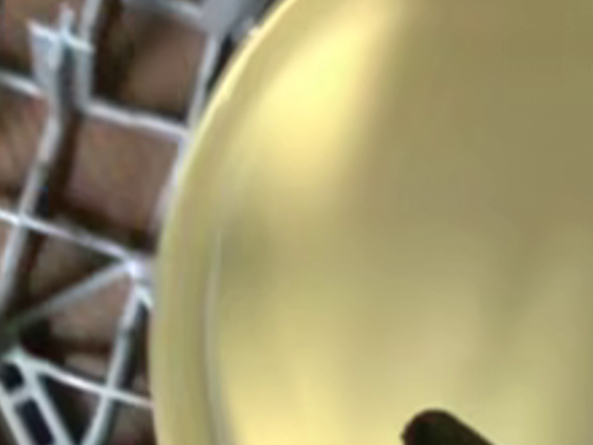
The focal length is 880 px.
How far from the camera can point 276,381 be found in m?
0.204

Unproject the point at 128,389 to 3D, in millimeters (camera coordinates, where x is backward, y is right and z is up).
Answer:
(-246, -48, -47)

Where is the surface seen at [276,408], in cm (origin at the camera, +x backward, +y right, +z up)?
(-20.3, -0.6, -4.2)

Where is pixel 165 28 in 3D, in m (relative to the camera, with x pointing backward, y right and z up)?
(-0.267, -0.041, 0.060)

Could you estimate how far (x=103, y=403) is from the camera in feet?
0.784

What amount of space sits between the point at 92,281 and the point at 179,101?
62mm

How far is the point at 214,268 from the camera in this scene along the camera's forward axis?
194 millimetres

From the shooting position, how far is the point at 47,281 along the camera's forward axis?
0.253 m

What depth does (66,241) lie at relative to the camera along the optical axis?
25.3 cm

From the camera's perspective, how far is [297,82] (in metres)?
0.192

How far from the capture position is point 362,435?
210 millimetres

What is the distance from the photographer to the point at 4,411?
237mm

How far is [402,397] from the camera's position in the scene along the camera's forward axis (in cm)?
21.4

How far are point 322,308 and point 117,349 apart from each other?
0.229 ft
